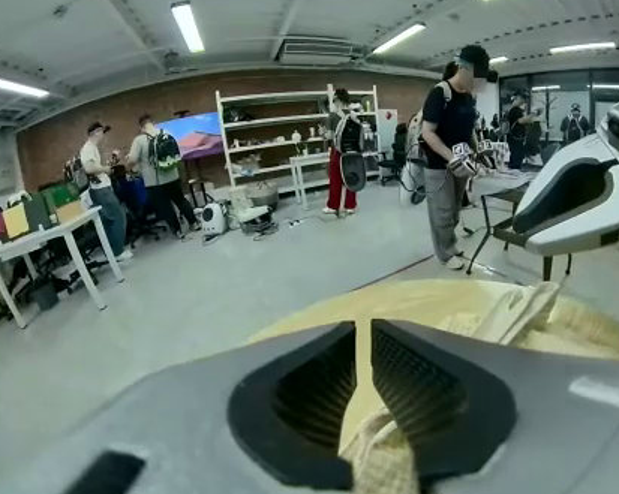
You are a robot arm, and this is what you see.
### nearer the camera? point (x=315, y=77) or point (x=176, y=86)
Point (x=176, y=86).

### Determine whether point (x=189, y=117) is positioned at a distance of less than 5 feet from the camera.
No.

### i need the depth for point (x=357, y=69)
12.6 feet.

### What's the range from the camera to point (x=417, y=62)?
12.6 feet.

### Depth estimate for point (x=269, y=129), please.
12.9 feet.

